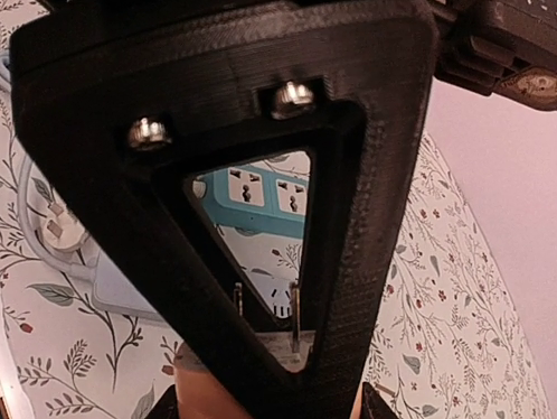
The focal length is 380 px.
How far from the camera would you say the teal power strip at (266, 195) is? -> Approximately 338 mm
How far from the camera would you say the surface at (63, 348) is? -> Approximately 214 mm
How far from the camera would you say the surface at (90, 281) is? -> Approximately 245 mm
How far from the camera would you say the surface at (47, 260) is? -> Approximately 233 mm
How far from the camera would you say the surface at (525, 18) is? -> Approximately 67 mm
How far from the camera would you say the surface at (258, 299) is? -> Approximately 100 mm
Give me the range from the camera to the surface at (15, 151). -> Approximately 250 mm
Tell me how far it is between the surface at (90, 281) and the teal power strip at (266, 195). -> Approximately 167 mm
